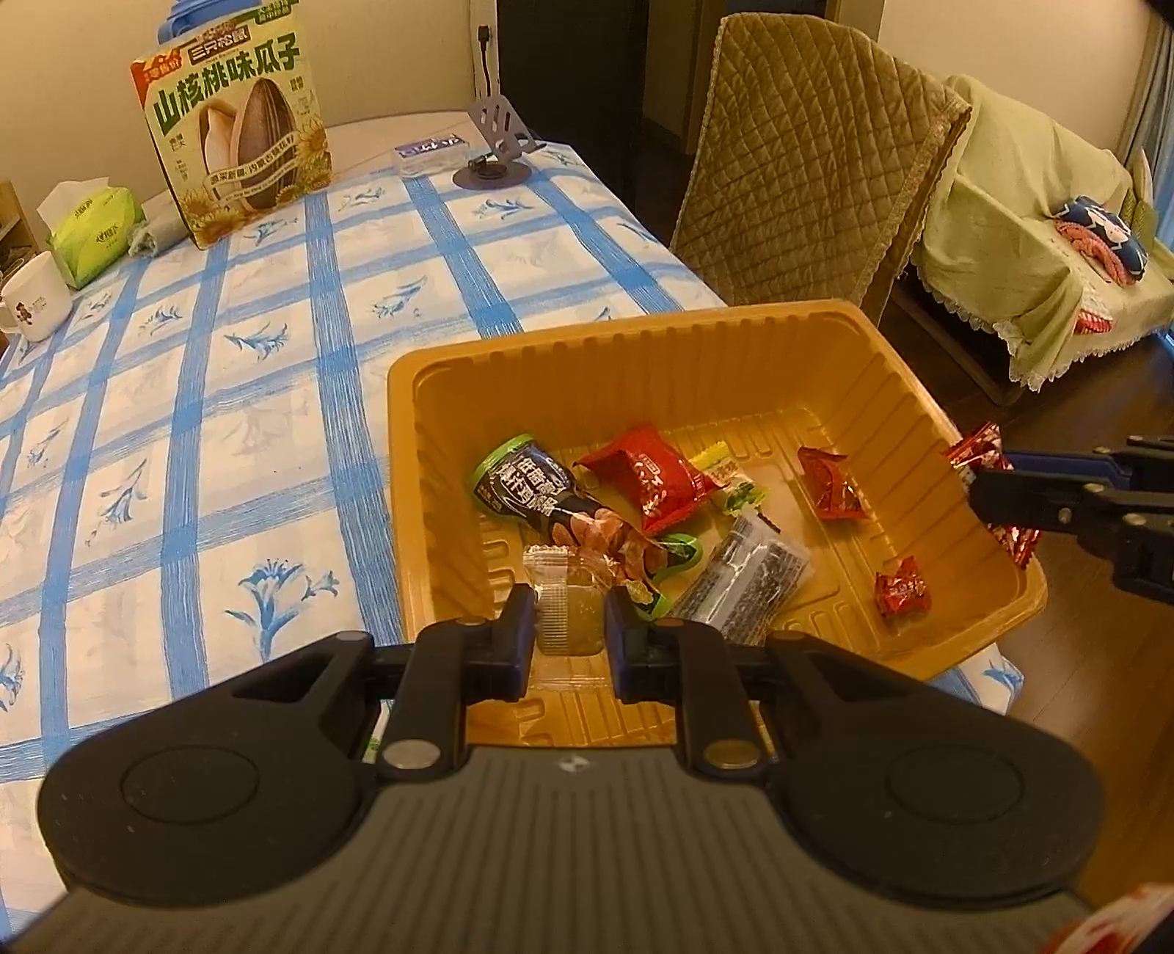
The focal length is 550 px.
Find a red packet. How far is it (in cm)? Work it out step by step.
Position in the image: (656, 476)
Endpoints: (614, 438), (688, 517)
Apparent span = √((688 − 614)² + (517 − 438)²) = 108 px
True span ≈ 5.5 cm
Distance from the camera = focal length × true span / apparent span = 550 × 5.5 / 108 = 28.0 cm
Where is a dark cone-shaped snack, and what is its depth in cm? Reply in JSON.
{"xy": [524, 487], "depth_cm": 27.0}
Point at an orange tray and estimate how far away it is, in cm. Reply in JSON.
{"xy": [910, 382], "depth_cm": 26.0}
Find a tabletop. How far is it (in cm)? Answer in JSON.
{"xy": [220, 382], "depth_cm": 34.4}
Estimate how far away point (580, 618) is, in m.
0.133
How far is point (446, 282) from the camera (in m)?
0.412
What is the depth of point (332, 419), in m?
0.322
